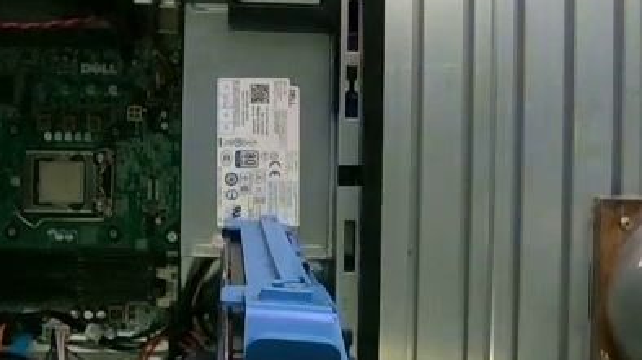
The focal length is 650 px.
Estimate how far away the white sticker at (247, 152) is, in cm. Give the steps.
Real size ≈ 4.2 cm
Opposite edges: (217, 152), (299, 152)
Size in the image = 299 - 217 = 82 px
Depth = focal length * real size / size in the image = 650 * 4.2 / 82 = 33.3 cm
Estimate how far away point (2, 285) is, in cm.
46.6
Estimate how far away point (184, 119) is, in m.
0.335
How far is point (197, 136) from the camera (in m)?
0.335
